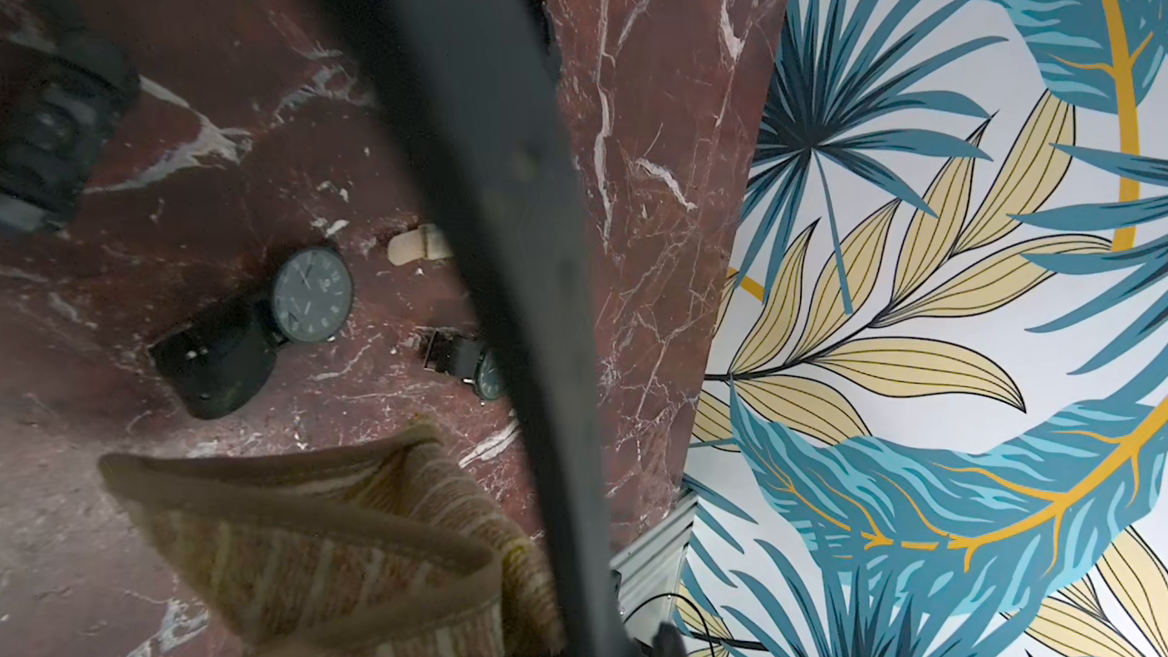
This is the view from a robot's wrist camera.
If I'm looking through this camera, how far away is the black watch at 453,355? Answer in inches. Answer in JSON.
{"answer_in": 12.0}
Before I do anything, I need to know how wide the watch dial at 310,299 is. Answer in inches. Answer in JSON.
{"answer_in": 1.3}
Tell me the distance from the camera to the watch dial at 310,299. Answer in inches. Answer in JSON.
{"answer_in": 9.5}
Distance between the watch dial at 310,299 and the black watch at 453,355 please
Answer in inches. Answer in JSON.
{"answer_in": 3.2}
